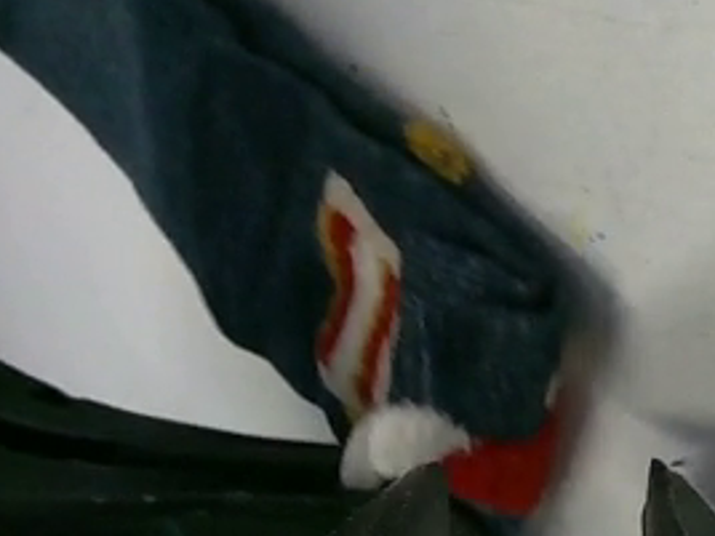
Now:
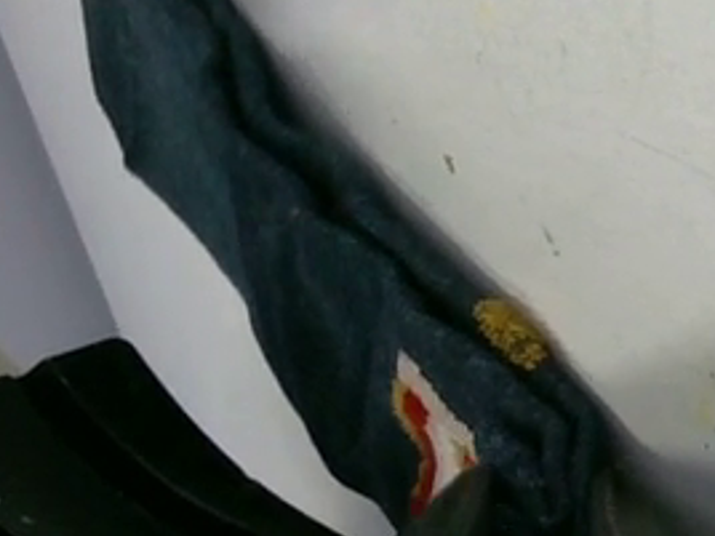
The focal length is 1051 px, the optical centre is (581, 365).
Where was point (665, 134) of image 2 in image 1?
out of view
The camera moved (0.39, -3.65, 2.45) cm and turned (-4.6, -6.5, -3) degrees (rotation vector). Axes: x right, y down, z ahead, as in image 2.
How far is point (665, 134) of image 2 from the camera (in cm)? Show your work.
Match in image 1: out of view, so can't triangulate
Depth by eye ≈ 10.8 cm
